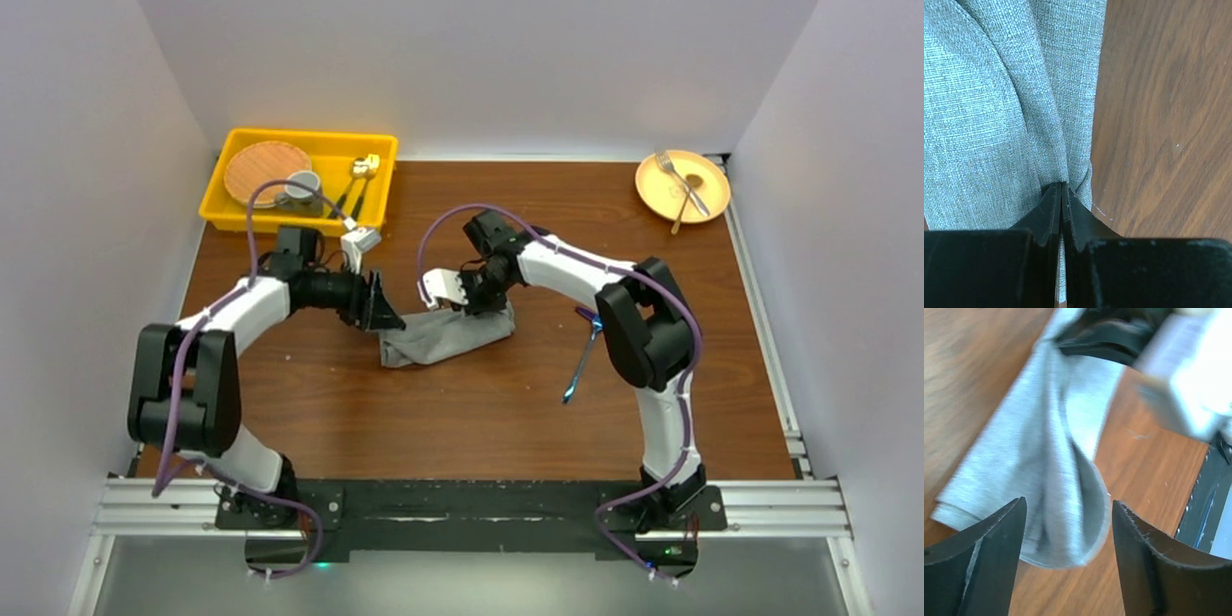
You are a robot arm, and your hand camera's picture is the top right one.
nearer item, pixel (1122,115) vs the napkin at (969,109)	the napkin at (969,109)
lens-to-pixel (994,228) distance	5 in
distant one of pixel (1140,90), pixel (1199,170)	pixel (1199,170)
pixel (950,118) distance from viewpoint	4 in
camera distance difference pixel (977,219) vs pixel (1013,57)	1 in
pixel (1013,57) / pixel (1199,170) distance	6 in
pixel (950,118) distance from pixel (977,219)	2 in
pixel (1140,90) to the napkin at (969,109) straight line	4 in
